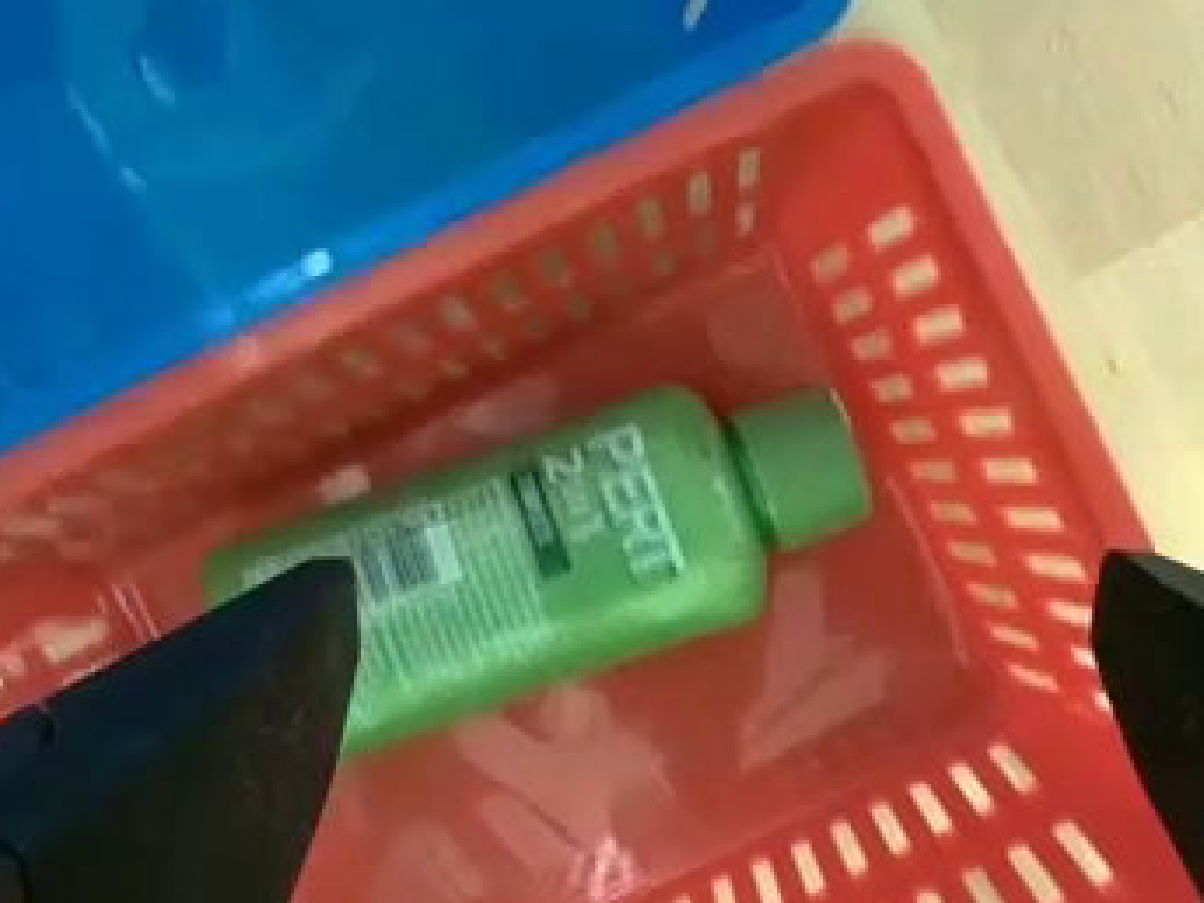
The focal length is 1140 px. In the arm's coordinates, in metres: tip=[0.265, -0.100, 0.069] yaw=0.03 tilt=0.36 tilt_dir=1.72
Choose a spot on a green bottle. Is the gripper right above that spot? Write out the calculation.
Green bottle: pixel (547, 558)
Going straight down, the gripper lands at: (737, 557)
Offset right in the picture ≈ -0.026 m
Offset up in the picture ≈ 0.000 m
Picture right, in the arm's axes = (cos(yaw), sin(yaw)) = (cos(0.03), sin(0.03)) = (1.000, 0.030)
Picture up, in the arm's axes = (-sin(yaw), cos(yaw)) = (-0.030, 1.000)
Move = offset right * picture right + offset up * picture up = -0.026 * (1.000, 0.030) + 0.000 * (-0.030, 1.000) = (-0.026, -0.001) m
Goal = tip + move = (0.265, -0.100) + (-0.026, -0.001) = (0.239, -0.101) m
Distance to move = sqrt((-0.026)^2 + (-0.001)^2) = 0.026 m
Lined up (within 0.02 m)? 0.026 >= 0.02, so no
